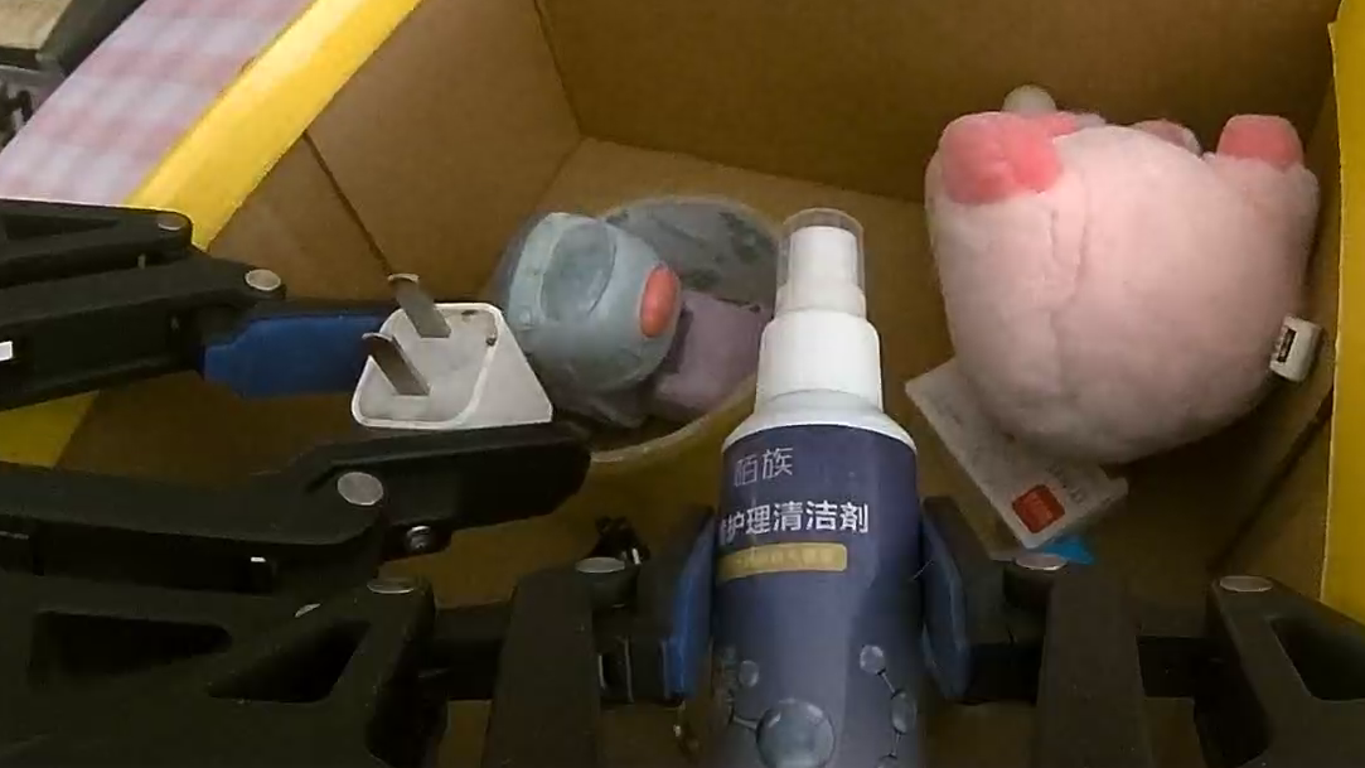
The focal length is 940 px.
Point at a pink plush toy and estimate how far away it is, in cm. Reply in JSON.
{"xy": [1121, 270], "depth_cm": 16.5}
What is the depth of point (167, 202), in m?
0.167
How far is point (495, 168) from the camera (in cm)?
28.2
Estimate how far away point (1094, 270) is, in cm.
16.6
